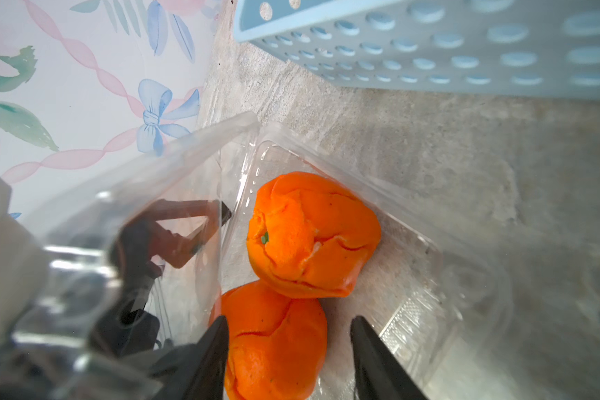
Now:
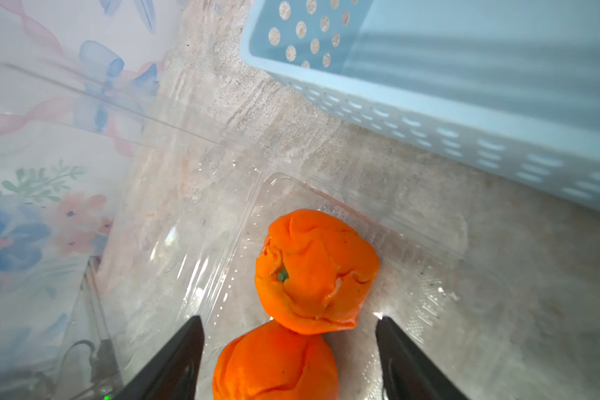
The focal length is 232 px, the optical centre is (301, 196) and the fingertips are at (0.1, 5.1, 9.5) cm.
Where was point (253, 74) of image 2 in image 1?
[271, 71]
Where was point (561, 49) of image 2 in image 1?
out of view
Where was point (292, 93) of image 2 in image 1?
[305, 77]
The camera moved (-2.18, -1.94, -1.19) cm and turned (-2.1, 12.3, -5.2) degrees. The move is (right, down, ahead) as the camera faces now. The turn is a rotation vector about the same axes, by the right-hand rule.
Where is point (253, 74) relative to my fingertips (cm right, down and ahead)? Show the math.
Match in image 1: (271, 71)
Lens distortion: small
Without the rotation = (271, 71) rotated by (2.1, -12.3, 5.2) degrees = (230, 49)
Parallax in y = 49 − 74 = -25 px
Pixels from centre = 49 − 196 = -147 px
Depth = (focal length × move down − pixels from centre × move ahead) / parallax = (232 × (-1.94) − (-147) × (-1.19)) / (-25) = (-450.08 − 174.93) / (-25) = -625.01 / (-25) = 25.0 cm
Right of the camera ≈ -5.1 cm
Down from the camera ≈ -12.3 cm
Offset = (right, down, depth) − fingertips = (-5.1, -12.3, 25.0) − (0.1, 5.1, 9.5) = (-5.2, -17.4, 15.5) cm
Would the fingertips close on that exact spot? no
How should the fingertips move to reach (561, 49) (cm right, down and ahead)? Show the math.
Match in image 1: out of view, so can't triangulate
Depth ≈ 10.6 cm
Right of the camera ≈ 11.9 cm
Down from the camera ≈ -6.3 cm
Offset = (right, down, depth) − fingertips = (11.9, -6.3, 10.6) − (0.1, 5.1, 9.5) = (11.8, -11.4, 1.1) cm
Would the fingertips close on that exact spot? no
